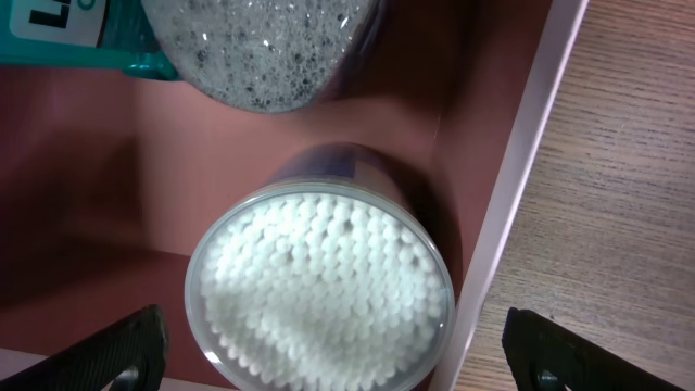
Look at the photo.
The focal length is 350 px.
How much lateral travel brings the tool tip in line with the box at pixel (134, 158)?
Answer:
left by 0.11 m
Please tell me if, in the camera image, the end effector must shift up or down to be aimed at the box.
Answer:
up
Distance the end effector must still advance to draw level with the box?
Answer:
0.10 m
